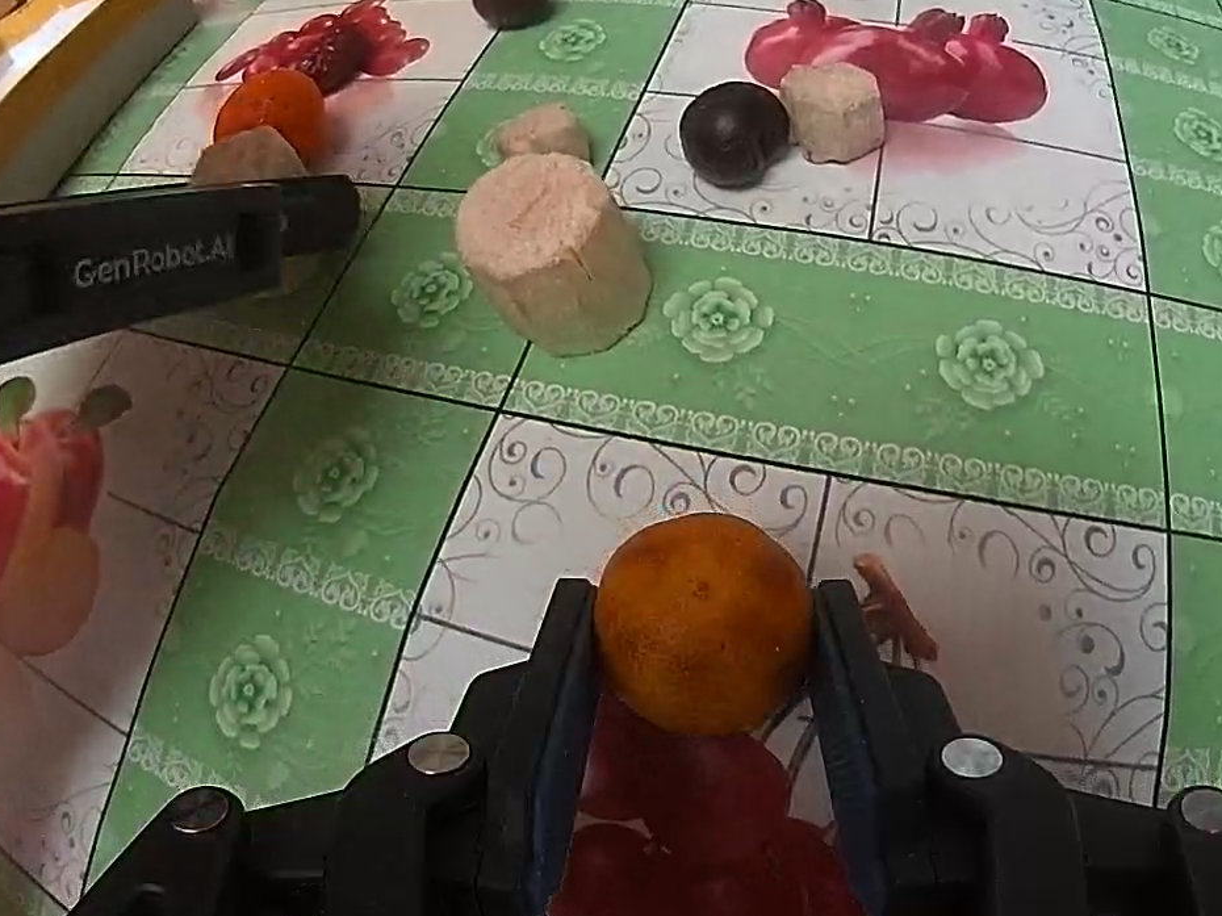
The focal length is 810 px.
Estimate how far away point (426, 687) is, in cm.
13.2
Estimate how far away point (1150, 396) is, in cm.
15.1
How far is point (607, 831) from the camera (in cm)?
11.7
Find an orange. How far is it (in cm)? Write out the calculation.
Location: (703, 605)
Opposite edges: (594, 623), (811, 623)
Apparent size = 811 - 594 = 217 px
Real size: about 2.9 cm
Distance from the camera = focal length * real size / apparent size = 810 * 2.9 / 217 = 10.8 cm
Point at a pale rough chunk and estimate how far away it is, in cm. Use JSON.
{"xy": [835, 107], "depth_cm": 18.1}
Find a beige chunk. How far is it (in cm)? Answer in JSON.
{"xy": [551, 249], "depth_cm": 14.8}
